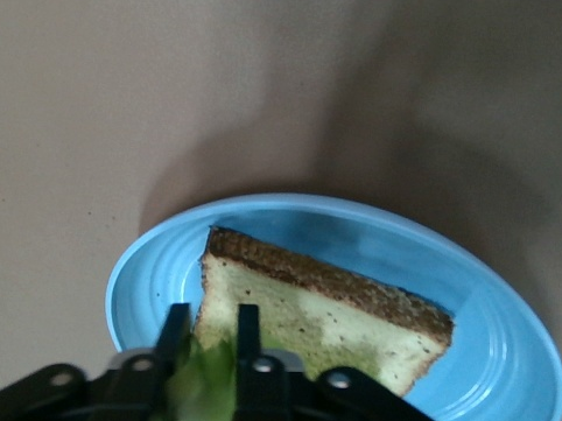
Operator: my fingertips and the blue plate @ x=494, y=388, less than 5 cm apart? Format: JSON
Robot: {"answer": false}
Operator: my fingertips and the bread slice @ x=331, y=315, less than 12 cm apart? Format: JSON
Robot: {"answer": true}
